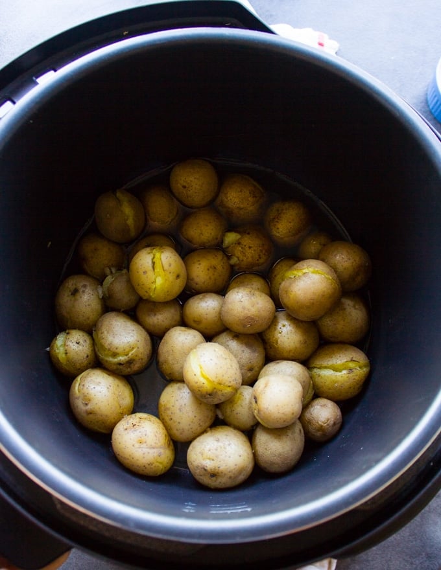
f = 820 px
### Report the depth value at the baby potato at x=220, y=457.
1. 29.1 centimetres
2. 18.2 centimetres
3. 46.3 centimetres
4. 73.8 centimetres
3

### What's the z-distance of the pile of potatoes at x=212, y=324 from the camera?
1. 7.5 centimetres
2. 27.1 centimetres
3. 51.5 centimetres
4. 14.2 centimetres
3

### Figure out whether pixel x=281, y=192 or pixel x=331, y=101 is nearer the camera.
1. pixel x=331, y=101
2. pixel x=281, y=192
1

